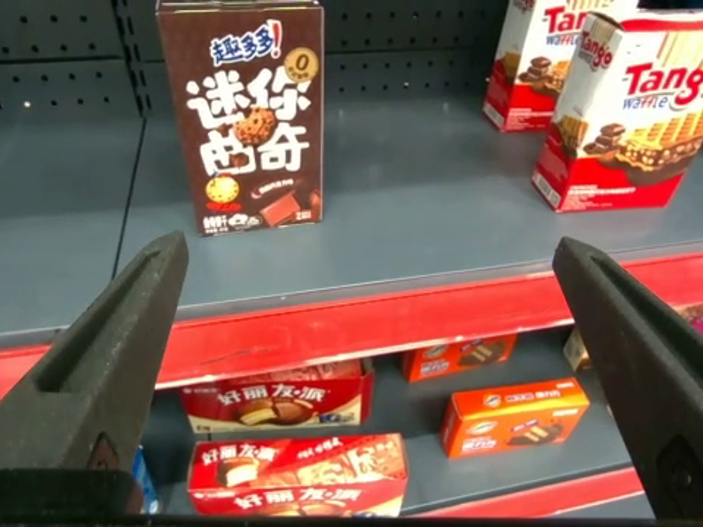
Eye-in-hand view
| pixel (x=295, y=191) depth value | 12 inches |
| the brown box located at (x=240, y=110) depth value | 10 inches |
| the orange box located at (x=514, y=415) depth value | 20 inches |
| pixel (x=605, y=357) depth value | 4 inches |
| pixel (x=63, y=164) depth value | 15 inches |
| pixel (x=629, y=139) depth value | 12 inches |
